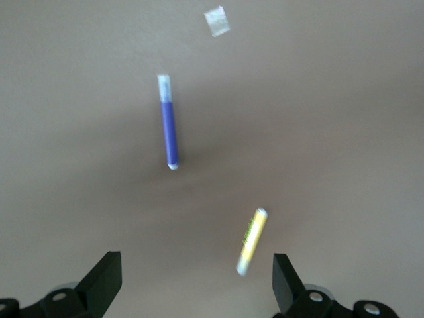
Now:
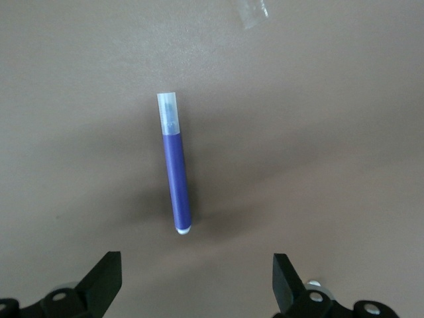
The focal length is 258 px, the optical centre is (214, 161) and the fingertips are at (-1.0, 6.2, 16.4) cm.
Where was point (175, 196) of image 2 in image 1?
[167, 140]
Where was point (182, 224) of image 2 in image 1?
[172, 159]
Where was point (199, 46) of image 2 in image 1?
[185, 45]
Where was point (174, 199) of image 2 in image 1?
[167, 142]
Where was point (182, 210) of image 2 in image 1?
[172, 150]
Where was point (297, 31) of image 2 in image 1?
[247, 37]
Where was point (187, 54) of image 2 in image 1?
[177, 51]
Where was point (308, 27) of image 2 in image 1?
[255, 35]
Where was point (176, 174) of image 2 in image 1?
[169, 127]
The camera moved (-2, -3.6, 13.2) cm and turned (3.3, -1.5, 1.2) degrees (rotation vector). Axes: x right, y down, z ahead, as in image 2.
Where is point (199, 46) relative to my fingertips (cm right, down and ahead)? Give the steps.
In image 1: (185, 45)
Lens distortion: small
Corrected for the turn = (185, 45) rotated by (-3.3, 1.5, -1.2) degrees = (190, 63)
Disparity in y = 63 − 46 = 17 px
Pixels from centre = 63 − 161 = -98 px
Depth = (focal length × move down − pixels from centre × move ahead) / disparity = (258 × (-3.6) − (-98) × 13.2) / 17 = (-928.8 − (-1293.6)) / 17 = 364.8 / 17 = 21.5 cm
Right of the camera ≈ -1.2 cm
Down from the camera ≈ -9.7 cm
From the fingertips = (right, down, depth) − fingertips = (-1.2, -9.7, 21.5) − (-1.0, 6.2, 16.4) = (-0.2, -15.9, 5.1) cm
Between the fingers? no
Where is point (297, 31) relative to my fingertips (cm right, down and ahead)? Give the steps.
In image 1: (247, 37)
Lens distortion: small
Corrected for the turn = (247, 37) rotated by (-3.3, 1.5, -1.2) degrees = (251, 54)
Disparity in x = 251 − 297 = -46 px
Pixels from centre = 251 − 214 = 37 px
Depth = (focal length × move right − pixels from centre × move ahead) / disparity = (258 × (-2) − 37 × 13.2) / (-46) = (-516 − 488.4) / (-46) = -1004.4 / (-46) = 21.8 cm
Right of the camera ≈ 7.1 cm
Down from the camera ≈ -11.2 cm
From the fingertips = (right, down, depth) − fingertips = (7.1, -11.2, 21.8) − (-1.0, 6.2, 16.4) = (8.1, -17.4, 5.4) cm
Between the fingers? no
